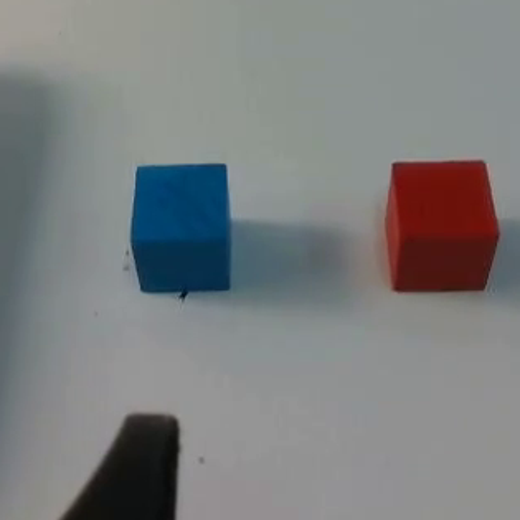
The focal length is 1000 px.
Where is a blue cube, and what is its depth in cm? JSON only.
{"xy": [180, 207], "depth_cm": 51.5}
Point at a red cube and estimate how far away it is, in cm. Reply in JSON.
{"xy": [441, 223], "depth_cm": 49.8}
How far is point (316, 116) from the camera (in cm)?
61.4
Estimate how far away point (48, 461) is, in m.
0.486
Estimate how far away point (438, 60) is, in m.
0.638
